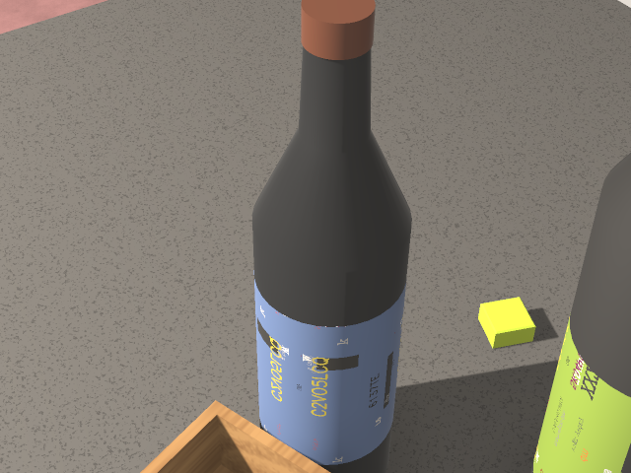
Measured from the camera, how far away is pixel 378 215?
486 mm

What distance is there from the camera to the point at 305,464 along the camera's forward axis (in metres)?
0.575

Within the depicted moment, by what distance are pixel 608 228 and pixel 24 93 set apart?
1.957 feet

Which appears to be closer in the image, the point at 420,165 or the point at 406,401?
the point at 406,401

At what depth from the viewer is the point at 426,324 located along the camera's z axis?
71.7 centimetres

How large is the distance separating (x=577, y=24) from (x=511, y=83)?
0.395 ft

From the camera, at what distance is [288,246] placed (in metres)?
0.490

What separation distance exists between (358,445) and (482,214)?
0.272 m

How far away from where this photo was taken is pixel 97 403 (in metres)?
0.666

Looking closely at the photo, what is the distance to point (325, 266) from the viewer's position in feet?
1.597

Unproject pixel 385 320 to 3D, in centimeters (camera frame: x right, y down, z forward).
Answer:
(3.4, 4.1, 52.5)

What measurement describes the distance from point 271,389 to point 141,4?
0.552m

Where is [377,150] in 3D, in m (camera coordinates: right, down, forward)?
(0.027, -0.038, 0.484)

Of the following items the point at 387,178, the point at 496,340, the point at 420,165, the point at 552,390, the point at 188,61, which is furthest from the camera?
the point at 188,61

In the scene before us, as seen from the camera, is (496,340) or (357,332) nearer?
(357,332)

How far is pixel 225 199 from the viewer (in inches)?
31.80

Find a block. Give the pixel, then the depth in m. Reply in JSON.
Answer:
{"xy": [506, 322], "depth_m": 0.698}

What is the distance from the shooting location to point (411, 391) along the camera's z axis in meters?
0.676
